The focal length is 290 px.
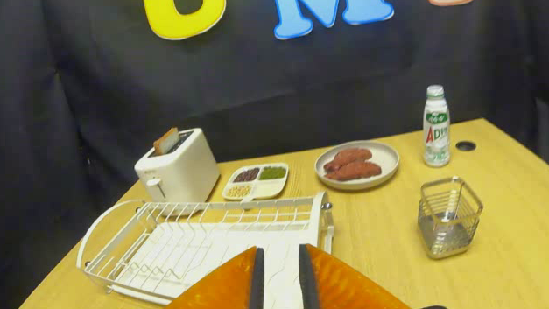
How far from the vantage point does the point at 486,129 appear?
0.68 meters

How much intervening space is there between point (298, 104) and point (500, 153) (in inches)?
23.02

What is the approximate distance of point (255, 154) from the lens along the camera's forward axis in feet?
2.95

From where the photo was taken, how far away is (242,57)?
769mm

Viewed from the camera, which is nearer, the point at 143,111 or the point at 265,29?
the point at 265,29

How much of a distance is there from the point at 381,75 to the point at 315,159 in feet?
1.09

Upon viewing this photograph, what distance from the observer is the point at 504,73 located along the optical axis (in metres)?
0.67

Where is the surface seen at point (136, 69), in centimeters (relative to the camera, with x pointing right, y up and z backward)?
(-44.7, 30.5, -80.8)

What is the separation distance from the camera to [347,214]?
1.719 ft

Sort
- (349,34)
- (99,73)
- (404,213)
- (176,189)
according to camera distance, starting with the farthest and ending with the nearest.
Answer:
(99,73) > (349,34) > (176,189) > (404,213)

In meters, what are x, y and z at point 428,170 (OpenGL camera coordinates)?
(0.349, -0.046, -0.586)

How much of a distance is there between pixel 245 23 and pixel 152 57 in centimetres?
31.5

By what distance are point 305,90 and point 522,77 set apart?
30.03 inches

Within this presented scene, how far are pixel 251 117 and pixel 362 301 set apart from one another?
788 millimetres

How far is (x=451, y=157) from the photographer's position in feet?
2.00

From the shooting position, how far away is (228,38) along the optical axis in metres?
0.75

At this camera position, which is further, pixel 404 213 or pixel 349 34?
pixel 349 34

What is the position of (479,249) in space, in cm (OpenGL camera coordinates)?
(30.9, -17.3, -33.3)

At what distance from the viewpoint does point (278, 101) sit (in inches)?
32.22

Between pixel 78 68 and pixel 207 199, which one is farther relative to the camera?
pixel 78 68

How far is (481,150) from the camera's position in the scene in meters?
0.59

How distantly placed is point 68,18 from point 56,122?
1.449 feet

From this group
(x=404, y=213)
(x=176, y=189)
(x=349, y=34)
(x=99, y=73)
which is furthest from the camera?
(x=99, y=73)
